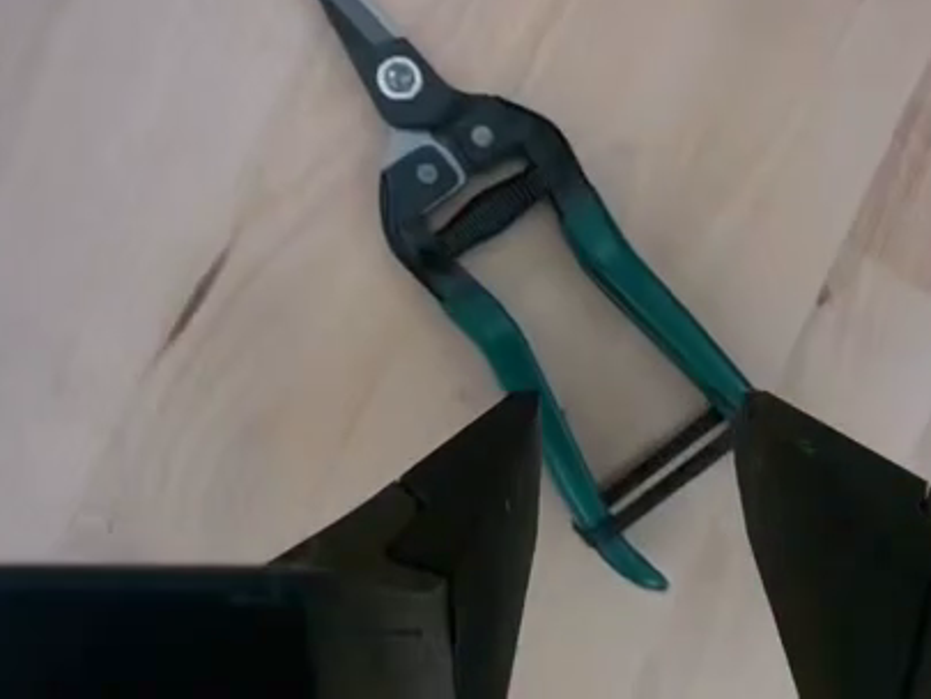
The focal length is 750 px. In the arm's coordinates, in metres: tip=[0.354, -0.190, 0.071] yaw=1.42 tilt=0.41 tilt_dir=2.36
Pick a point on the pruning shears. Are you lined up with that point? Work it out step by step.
Pruning shears: pixel (493, 327)
Where the gripper would land: (531, 361)
Gap right in the picture ≈ -0.010 m
Gap up in the picture ≈ 0.009 m
Picture right, in the arm's axes = (cos(yaw), sin(yaw)) = (cos(1.42), sin(1.42)) = (0.150, 0.989)
Picture up, in the arm's axes = (-sin(yaw), cos(yaw)) = (-0.989, 0.150)
Move = gap right × picture right + gap up × picture up = -0.010 × (0.150, 0.989) + 0.009 × (-0.989, 0.150) = (-0.010, -0.009) m
New position = tip + move = (0.354, -0.190) + (-0.010, -0.009) = (0.344, -0.199) m
Length of the move = √((-0.010)² + (-0.009)²) = 0.013 m
Lined up (within 0.02 m)? 0.013 < 0.02, so yes
